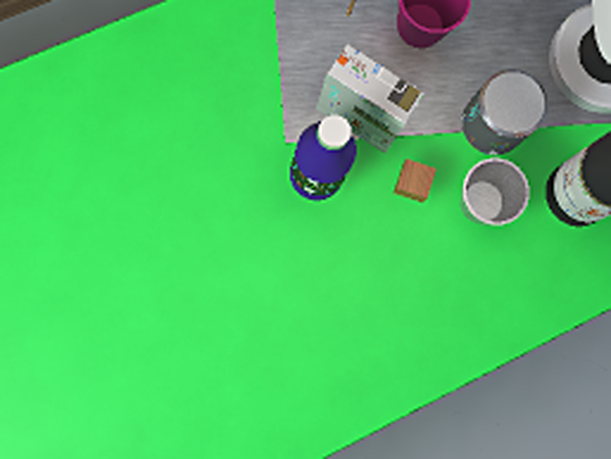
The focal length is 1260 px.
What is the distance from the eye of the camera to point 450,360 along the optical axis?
1386 mm

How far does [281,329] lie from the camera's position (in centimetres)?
137.9

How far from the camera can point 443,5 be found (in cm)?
140.6

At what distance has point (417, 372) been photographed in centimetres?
138.2

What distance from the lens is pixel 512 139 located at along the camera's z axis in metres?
1.321

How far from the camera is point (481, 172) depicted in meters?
1.372

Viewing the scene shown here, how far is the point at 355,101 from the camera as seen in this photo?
1.283 meters

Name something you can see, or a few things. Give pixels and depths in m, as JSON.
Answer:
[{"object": "box", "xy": [367, 98], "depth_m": 1.251}, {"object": "bottle", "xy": [322, 158], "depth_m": 1.228}, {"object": "can", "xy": [505, 112], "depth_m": 1.310}, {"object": "cup", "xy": [493, 193], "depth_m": 1.409}]
